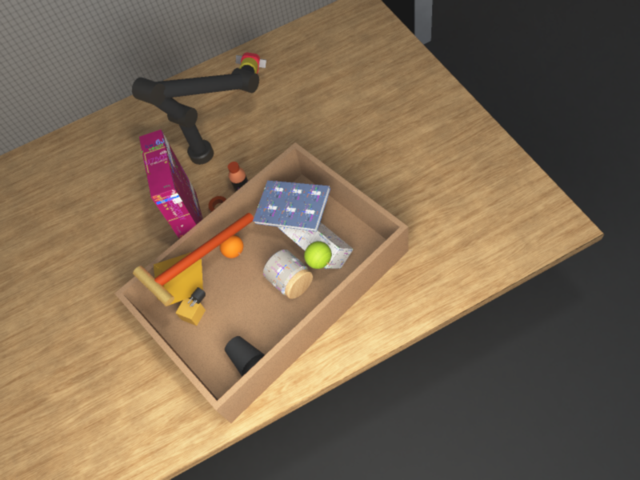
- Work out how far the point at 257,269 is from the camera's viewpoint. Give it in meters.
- 1.52 m
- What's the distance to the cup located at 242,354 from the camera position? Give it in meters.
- 1.33 m
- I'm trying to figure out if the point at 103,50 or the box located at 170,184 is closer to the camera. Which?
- the box located at 170,184
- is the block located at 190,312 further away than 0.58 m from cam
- yes
